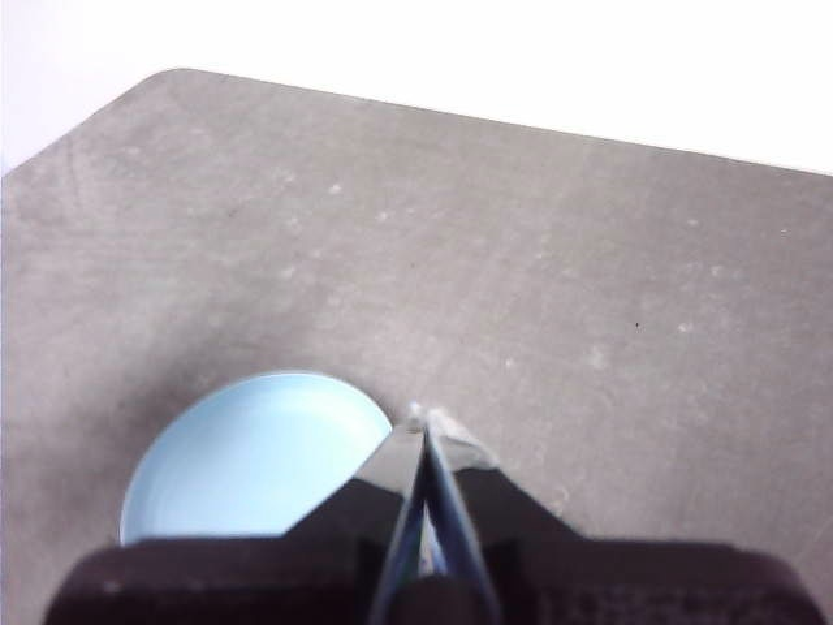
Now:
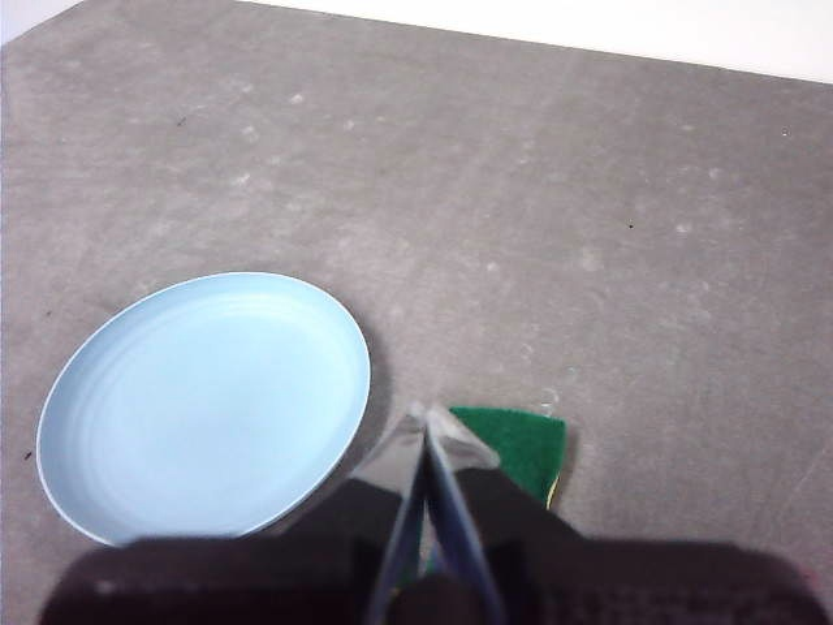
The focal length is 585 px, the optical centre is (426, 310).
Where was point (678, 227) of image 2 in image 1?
[680, 326]
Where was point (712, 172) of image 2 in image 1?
[714, 269]
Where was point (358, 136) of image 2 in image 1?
[390, 228]
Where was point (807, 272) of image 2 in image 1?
[798, 375]
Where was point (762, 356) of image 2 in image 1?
[752, 459]
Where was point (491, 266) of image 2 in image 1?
[509, 363]
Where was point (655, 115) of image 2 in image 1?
[663, 208]
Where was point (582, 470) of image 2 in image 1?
hidden
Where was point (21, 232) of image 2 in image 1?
[95, 323]
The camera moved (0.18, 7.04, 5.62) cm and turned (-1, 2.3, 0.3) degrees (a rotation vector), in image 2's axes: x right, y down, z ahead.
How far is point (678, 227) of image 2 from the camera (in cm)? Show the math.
Same point in image 1: (680, 326)
Lens distortion: small
Without the rotation = (680, 326) rotated by (1, -2.3, -0.3) degrees = (653, 314)
Parallax in y = 314 - 227 = 87 px
Pixels from centre = 314 - 310 = 4 px
Depth = (focal length * move down - pixels from centre * move ahead) / parallax = (585 * 7.04 - 4 * 5.62) / 87 = (4118.4 - 22.48) / 87 = 4095.92 / 87 = 47.1 cm
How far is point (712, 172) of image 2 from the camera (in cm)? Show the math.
Same point in image 1: (714, 269)
Lens distortion: small
Without the rotation = (714, 269) rotated by (1, -2.3, -0.3) degrees = (686, 258)
Parallax in y = 258 - 172 = 86 px
Pixels from centre = 258 - 310 = -52 px
Depth = (focal length * move down - pixels from centre * move ahead) / parallax = (585 * 7.04 - (-52) * 5.62) / 86 = (4118.4 - (-292.24)) / 86 = 4410.64 / 86 = 51.3 cm
